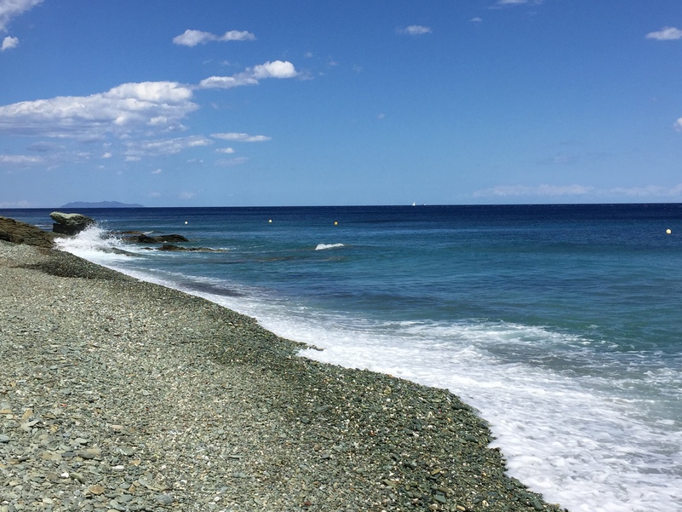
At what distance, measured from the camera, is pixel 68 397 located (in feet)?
31.8

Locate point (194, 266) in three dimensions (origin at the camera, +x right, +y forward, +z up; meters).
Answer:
(-9.35, 40.67, -0.63)

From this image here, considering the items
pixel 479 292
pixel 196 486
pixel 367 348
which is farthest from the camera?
pixel 479 292

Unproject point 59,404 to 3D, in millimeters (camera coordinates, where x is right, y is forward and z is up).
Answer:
(-4054, 9339, -2126)

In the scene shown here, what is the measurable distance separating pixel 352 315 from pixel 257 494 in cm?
1495

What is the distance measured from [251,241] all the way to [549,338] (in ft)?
163

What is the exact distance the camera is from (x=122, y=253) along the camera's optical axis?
156 feet

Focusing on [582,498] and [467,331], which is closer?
[582,498]

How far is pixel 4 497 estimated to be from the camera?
659 cm

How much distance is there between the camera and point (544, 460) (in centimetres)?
956

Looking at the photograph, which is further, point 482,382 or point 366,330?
point 366,330

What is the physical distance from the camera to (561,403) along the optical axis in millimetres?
12327

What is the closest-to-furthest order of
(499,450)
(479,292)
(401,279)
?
(499,450) < (479,292) < (401,279)

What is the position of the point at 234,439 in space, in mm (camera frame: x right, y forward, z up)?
(-1493, 9083, -2574)

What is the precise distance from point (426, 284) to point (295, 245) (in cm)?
2989

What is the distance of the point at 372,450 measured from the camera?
925 centimetres

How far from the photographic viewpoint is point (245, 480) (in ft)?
25.7

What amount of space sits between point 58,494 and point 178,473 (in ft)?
4.55

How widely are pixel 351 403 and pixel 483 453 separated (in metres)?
2.46

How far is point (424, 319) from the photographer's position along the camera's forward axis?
21.4m

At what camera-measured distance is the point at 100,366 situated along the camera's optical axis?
11715 millimetres

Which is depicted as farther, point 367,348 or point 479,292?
point 479,292

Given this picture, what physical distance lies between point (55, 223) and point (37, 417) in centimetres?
6429
